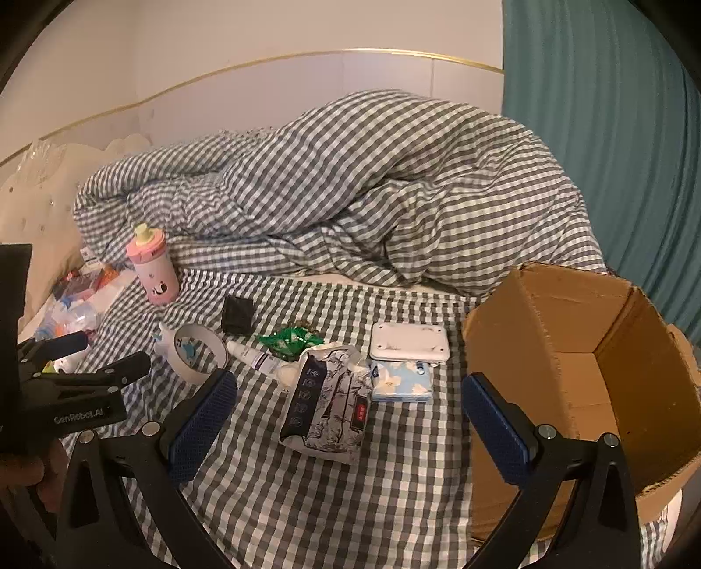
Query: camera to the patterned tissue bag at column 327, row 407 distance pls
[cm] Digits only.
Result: 25.9
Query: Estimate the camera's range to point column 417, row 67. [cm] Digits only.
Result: 84.0
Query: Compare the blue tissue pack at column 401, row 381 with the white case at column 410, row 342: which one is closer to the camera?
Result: blue tissue pack
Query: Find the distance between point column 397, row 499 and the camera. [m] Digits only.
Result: 0.214
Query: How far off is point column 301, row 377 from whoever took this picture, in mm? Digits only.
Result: 287
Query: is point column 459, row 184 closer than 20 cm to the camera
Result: No.
